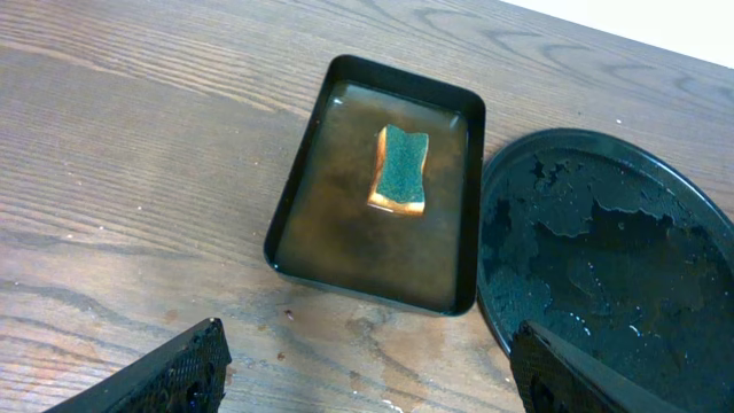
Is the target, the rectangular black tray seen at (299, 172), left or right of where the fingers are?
left
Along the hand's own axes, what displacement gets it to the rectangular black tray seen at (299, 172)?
left 0.072 m, then down 0.064 m, then forward 0.287 m
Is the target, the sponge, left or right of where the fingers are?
right
